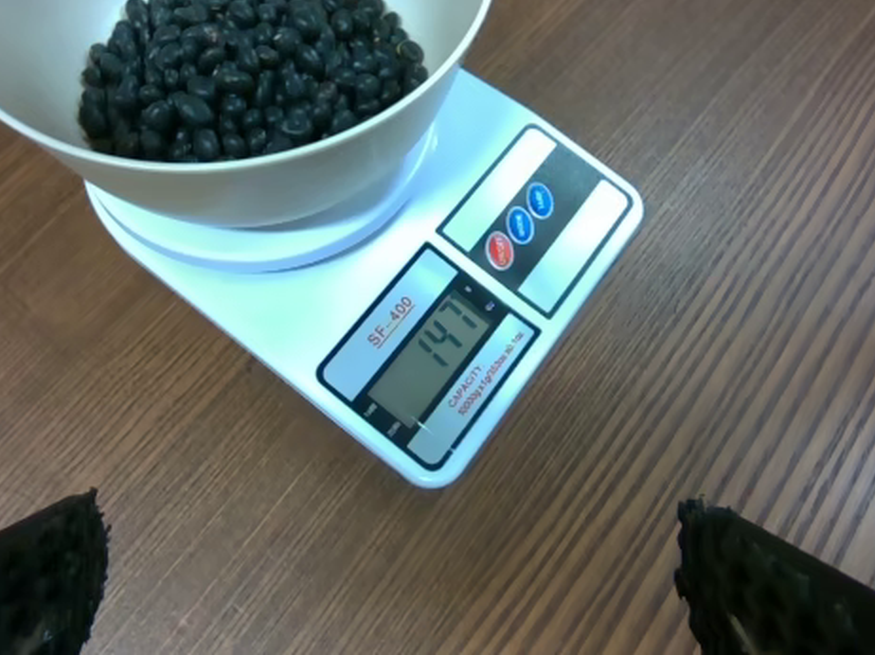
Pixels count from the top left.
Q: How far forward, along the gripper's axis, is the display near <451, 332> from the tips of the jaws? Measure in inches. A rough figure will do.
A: Approx. 5 inches.
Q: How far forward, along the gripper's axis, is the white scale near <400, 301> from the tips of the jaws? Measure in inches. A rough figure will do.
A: Approx. 5 inches.
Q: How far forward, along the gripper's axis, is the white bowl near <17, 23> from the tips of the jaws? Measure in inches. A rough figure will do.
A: Approx. 6 inches.
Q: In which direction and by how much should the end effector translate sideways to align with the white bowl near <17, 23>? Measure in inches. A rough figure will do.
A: Left: 5 inches.
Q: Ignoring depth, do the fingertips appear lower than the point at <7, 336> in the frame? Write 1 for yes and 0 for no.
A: 1.
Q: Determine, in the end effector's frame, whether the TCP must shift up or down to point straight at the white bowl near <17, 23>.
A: Up.
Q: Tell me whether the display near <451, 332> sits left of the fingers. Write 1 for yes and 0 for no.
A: 0
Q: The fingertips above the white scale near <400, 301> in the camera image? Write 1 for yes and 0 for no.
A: 0.
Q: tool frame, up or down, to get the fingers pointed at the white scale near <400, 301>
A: Down.
